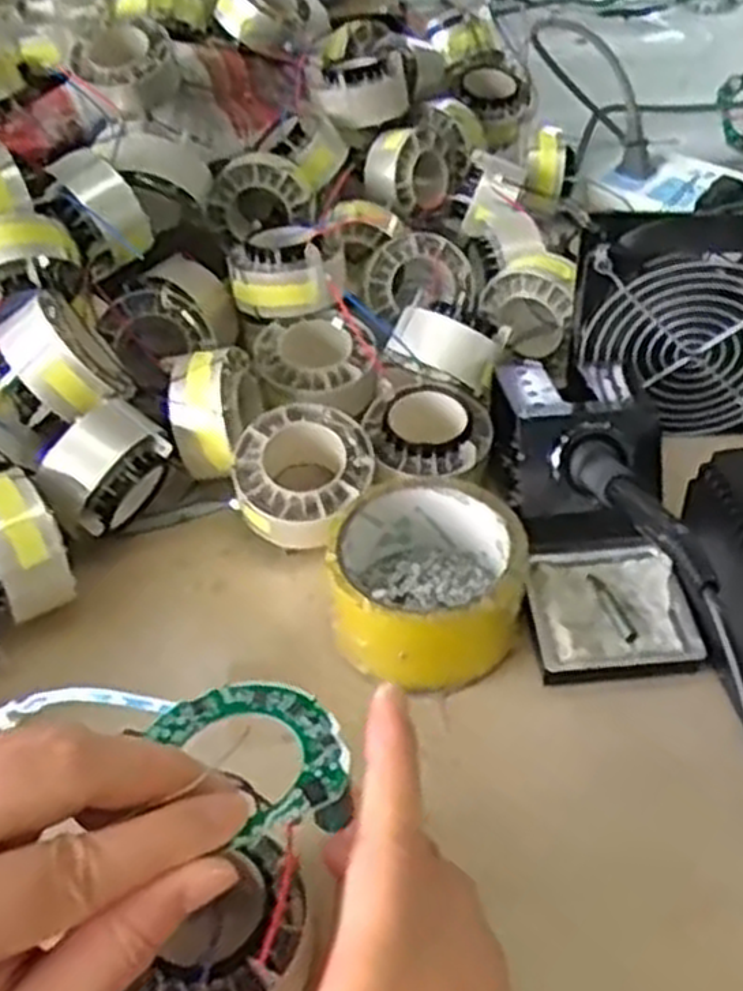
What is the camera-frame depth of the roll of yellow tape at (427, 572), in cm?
46.7
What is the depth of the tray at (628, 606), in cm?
46.2
